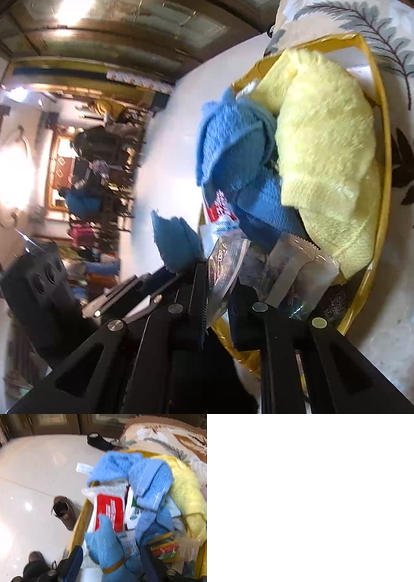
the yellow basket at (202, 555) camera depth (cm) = 12
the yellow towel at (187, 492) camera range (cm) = 14
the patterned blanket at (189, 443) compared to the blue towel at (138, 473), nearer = blue towel
